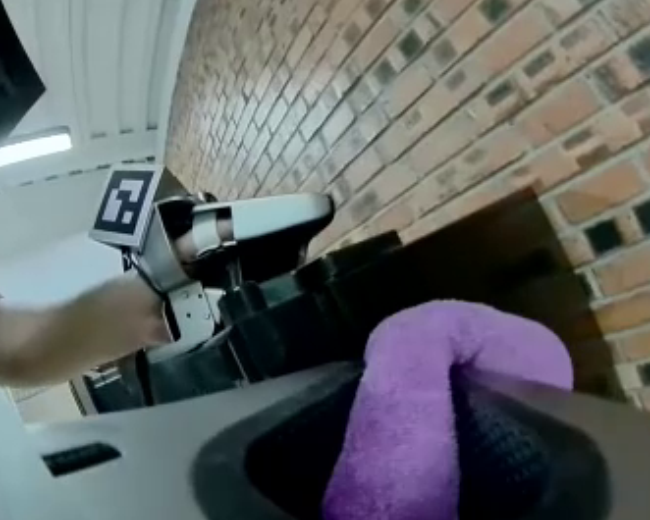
the surface at 169,156 further than 420cm from cam
Nope

Which sits further from the lens, the surface at 346,189 or the surface at 279,230?
The surface at 346,189

Find the difference in distance from the camera, the surface at 209,144 versus the surface at 368,124.
74.0cm

